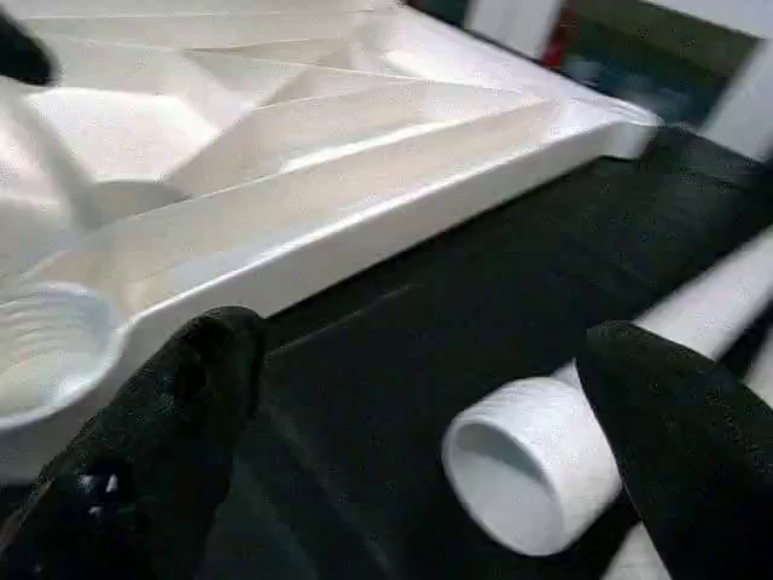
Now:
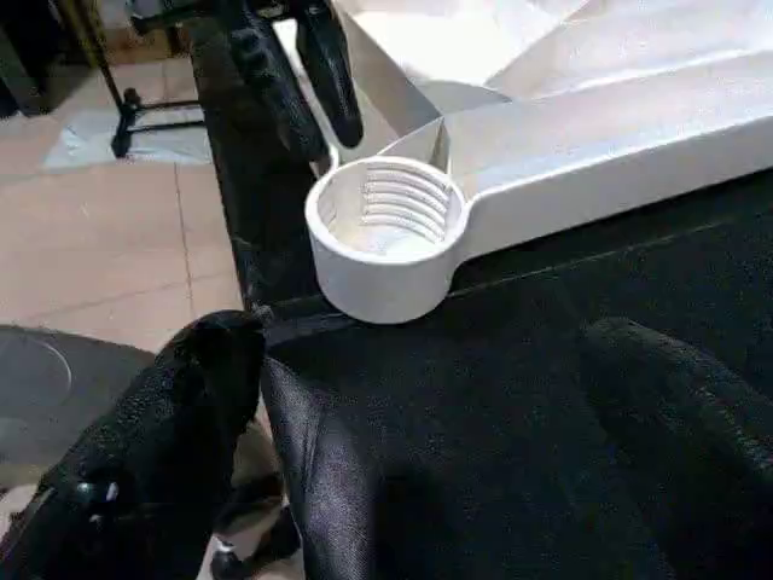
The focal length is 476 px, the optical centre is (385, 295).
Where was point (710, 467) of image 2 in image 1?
on the gripper
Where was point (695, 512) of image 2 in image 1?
on the gripper
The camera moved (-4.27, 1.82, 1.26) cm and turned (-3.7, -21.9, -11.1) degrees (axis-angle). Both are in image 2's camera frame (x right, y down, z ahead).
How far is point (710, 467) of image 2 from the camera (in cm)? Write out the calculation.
Same point in image 1: it moves with the camera, so can't triangulate
Estimated depth ≈ 6.4 cm
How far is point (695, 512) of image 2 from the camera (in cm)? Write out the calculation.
Same point in image 1: it moves with the camera, so can't triangulate
Estimated depth ≈ 6.6 cm
